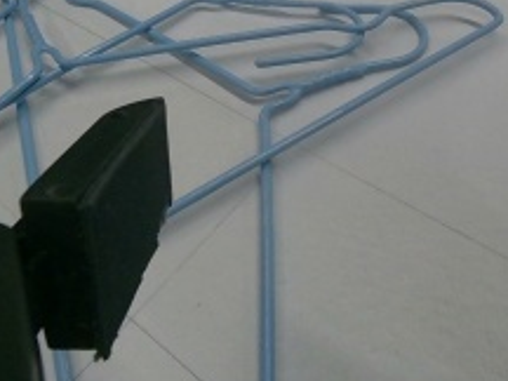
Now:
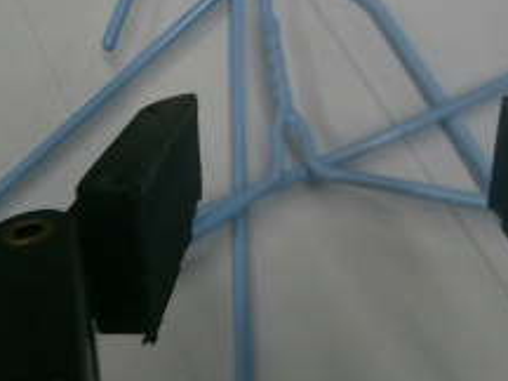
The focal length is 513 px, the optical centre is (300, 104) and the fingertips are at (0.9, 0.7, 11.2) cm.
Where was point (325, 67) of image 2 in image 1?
[69, 33]
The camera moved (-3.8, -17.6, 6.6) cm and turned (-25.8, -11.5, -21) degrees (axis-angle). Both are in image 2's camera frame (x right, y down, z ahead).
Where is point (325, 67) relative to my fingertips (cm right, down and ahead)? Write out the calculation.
Same point in image 1: (69, 33)
Lens distortion: small
Without the rotation = (69, 33) rotated by (25.8, 11.5, 21) degrees = (239, -296)
Parallax in y = -296 − 67 = -363 px
Pixels from centre = -296 − 104 = -400 px
Depth = (focal length × move down − pixels from centre × move ahead) ÷ parallax = (513 × (-17.6) − (-400) × 6.6) ÷ (-363) = (-9028.8 − (-2640)) ÷ (-363) = -6388.8 ÷ (-363) = 17.6 cm
Right of the camera = (x − centre x) × depth ÷ focal length = (325 − 300) × 17.6 ÷ 513 = 0.9 cm
Down from the camera = (y − centre y) × depth ÷ focal length = (67 − 104) × 17.6 ÷ 513 = -1.3 cm
From the fingertips = (right, down, depth) − fingertips = (0.9, -1.3, 17.6) − (0.9, 0.7, 11.2) = (0.0, -2.0, 6.4) cm
Would closing now pinch that exact spot? no
